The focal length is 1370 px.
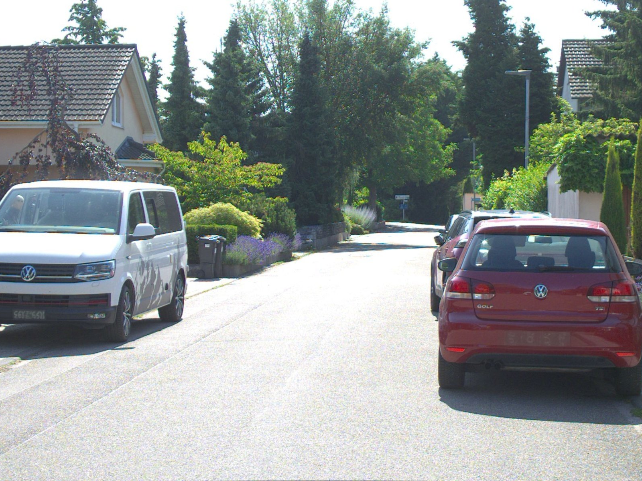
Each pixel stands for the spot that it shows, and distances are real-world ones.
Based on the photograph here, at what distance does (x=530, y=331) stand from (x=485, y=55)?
5241cm

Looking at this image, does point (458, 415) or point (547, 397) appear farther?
point (547, 397)

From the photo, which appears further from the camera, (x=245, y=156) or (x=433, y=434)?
(x=245, y=156)

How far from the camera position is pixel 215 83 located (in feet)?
183

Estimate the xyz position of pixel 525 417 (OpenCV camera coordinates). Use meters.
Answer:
(1.58, 1.36, 10.65)

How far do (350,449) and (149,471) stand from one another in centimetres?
143

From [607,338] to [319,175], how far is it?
4707 centimetres

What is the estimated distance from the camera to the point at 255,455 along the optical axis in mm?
8768

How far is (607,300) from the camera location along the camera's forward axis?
11192 millimetres

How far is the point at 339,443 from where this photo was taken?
363 inches

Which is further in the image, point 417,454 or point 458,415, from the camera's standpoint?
point 458,415

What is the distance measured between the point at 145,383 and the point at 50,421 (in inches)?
84.8

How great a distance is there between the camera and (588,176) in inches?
885

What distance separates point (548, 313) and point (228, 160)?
3338cm

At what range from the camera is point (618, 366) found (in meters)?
11.1

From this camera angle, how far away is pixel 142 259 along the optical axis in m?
16.5

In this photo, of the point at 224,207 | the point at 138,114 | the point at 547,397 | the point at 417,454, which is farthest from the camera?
the point at 138,114

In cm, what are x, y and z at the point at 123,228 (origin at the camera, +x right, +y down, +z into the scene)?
(-253, -15, 1763)

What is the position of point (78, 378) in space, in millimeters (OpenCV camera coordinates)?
(-2302, 1302, 13045)

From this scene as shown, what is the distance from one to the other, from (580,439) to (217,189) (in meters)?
34.9

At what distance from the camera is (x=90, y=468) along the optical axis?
334 inches

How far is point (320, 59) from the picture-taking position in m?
57.7

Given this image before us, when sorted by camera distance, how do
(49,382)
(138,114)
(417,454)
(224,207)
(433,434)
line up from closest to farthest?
(417,454), (433,434), (49,382), (224,207), (138,114)
